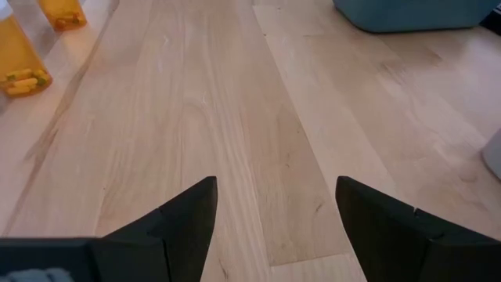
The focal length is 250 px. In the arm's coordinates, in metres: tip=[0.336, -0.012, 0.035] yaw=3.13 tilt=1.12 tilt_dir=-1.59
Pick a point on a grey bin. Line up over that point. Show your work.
Grey bin: at (378, 16)
Spot straight below the gripper: (268, 232)
Error right in the image ≈ 0.136 m
Error up in the image ≈ 0.247 m
Image right, in the arm's axes = (cos(yaw), sin(yaw)) = (cos(3.13), sin(3.13)) = (-1.000, 0.012)
Image up, in the arm's axes = (-sin(yaw), cos(yaw)) = (-0.012, -1.000)
Move = error right · image right + error up · image up = 0.136 · (-1.000, 0.012) + 0.247 · (-0.012, -1.000) = (-0.139, -0.245) m
Goal = tip + move = (0.336, -0.012) + (-0.139, -0.245) = (0.197, -0.257) m
Length of the move = √((-0.139)² + (-0.245)²) = 0.282 m
Lined up before the move (within 0.02 m)? 0.282 ≥ 0.02, so no
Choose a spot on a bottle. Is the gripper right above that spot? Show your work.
Bottle: at (63, 12)
Spot straight below the gripper: (268, 232)
Error right in the image ≈ -0.227 m
Error up in the image ≈ 0.244 m
Image right, in the arm's axes = (cos(yaw), sin(yaw)) = (cos(3.13), sin(3.13)) = (-1.000, 0.012)
Image up, in the arm's axes = (-sin(yaw), cos(yaw)) = (-0.012, -1.000)
Move = error right · image right + error up · image up = -0.227 · (-1.000, 0.012) + 0.244 · (-0.012, -1.000) = (0.224, -0.247) m
Goal = tip + move = (0.336, -0.012) + (0.224, -0.247) = (0.560, -0.259) m
Length of the move = √(0.224² + (-0.247)²) = 0.333 m
Lined up (within 0.02 m)? 0.333 ≥ 0.02, so no
